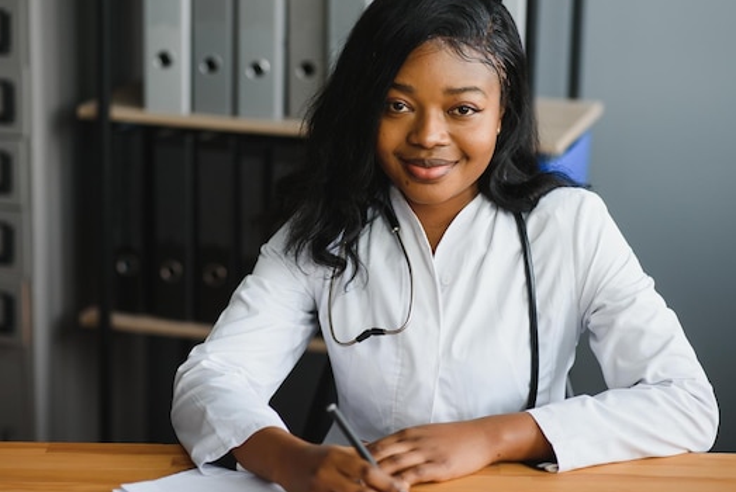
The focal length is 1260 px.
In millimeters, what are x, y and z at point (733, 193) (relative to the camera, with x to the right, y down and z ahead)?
(766, -110, 2614)

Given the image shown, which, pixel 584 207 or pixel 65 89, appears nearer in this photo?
pixel 584 207

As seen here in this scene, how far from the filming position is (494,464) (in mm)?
1307

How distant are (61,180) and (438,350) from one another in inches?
49.7

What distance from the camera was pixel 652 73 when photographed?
2.60m

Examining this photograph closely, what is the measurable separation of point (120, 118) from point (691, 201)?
1193 millimetres

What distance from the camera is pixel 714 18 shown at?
8.31ft

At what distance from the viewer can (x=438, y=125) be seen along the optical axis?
4.77ft

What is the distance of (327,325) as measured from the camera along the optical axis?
1.57 meters

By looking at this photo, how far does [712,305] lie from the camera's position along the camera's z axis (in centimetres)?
269

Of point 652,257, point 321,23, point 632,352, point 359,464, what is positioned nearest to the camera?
point 359,464

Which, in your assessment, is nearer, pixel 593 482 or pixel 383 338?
pixel 593 482

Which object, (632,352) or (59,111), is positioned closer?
(632,352)

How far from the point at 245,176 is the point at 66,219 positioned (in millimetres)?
422

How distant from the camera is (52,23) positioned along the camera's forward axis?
8.05 feet

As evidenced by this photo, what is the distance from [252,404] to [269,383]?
0.48 feet

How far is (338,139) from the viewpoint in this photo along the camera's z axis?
1.57 metres

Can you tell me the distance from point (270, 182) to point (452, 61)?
1.00m

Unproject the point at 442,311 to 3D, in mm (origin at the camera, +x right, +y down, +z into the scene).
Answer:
(92, 80, 1541)

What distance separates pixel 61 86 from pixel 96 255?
1.25 ft

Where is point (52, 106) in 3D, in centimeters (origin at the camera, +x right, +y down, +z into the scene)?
(-62, -28, 248)

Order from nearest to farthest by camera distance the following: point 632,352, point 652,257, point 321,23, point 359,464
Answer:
point 359,464 < point 632,352 < point 321,23 < point 652,257

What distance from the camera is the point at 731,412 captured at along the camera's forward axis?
8.88ft
